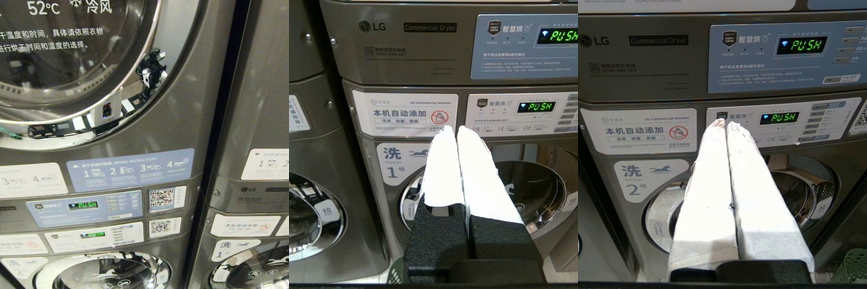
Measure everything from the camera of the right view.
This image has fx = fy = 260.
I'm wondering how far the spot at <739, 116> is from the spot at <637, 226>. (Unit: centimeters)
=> 45.1 cm
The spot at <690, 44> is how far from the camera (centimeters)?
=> 34.7 cm
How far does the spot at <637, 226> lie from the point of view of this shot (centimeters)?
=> 70.3 cm
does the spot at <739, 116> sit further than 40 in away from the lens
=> No
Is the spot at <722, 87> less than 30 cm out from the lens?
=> No
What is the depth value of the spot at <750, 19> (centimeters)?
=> 33.9 cm
